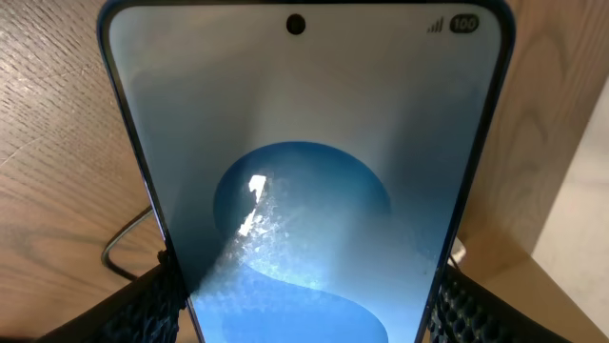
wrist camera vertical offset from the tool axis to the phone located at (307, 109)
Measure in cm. up by 5.6
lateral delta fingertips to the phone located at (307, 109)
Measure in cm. right by 0.1
